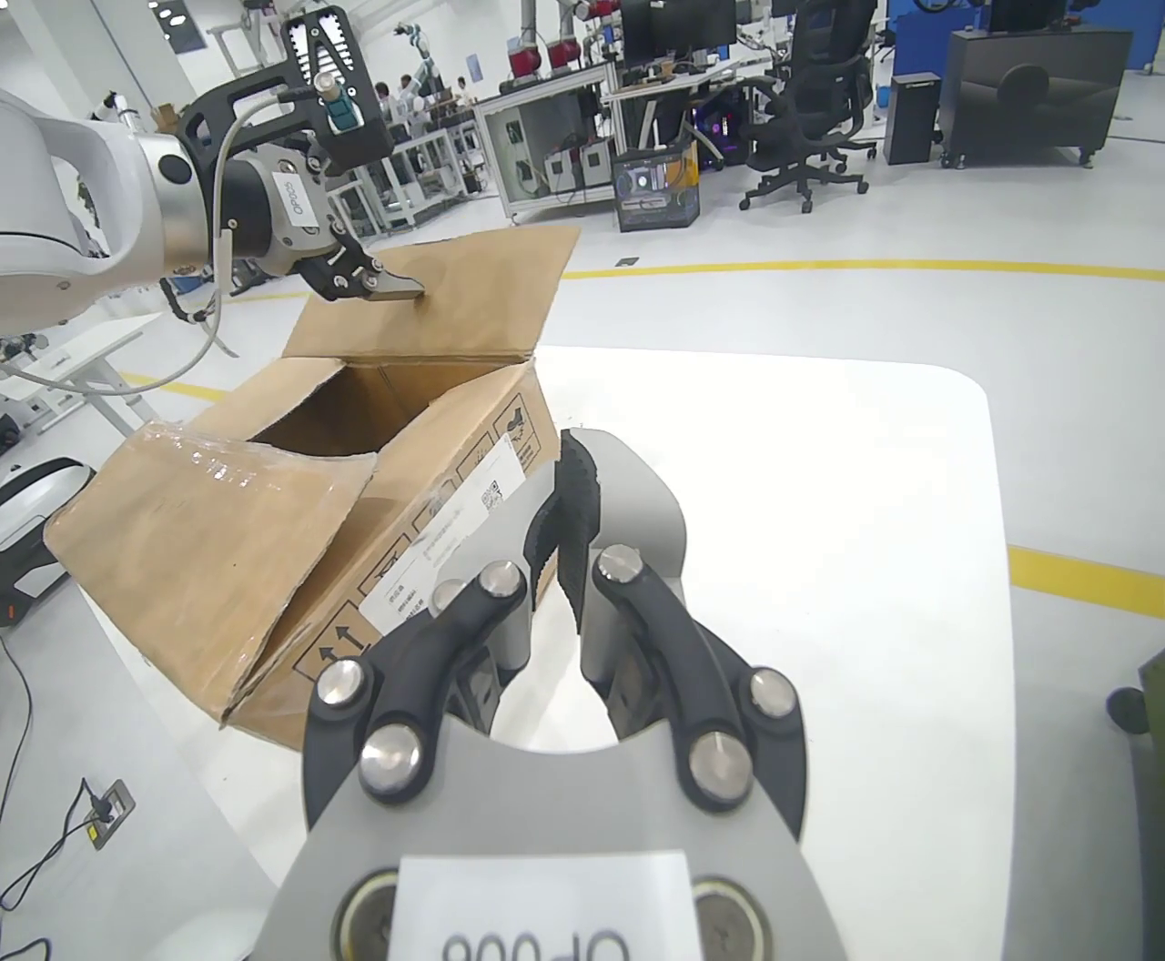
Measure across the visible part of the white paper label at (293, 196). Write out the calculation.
True size ≈ 3.8 cm
Opposite edges: (284, 173), (306, 226)
Size in pixels = √((306 - 284)² + (226 - 173)²) = 57 px
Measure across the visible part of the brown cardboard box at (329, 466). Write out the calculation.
True size ≈ 33.7 cm
Opposite edges: (151, 660), (551, 227)
Size in pixels = √((551 - 151)² + (660 - 227)²) = 589 px
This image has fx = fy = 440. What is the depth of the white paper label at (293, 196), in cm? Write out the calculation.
Distance = focal length · true size / size in pixels = 440 · 3.8 / 57 = 29.3 cm
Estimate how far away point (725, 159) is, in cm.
334.7
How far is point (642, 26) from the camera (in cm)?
255.7
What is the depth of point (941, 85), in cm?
242.7
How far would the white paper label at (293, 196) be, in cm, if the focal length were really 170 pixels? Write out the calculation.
Distance = focal length · true size / size in pixels = 170 · 3.8 / 57 = 11.3 cm
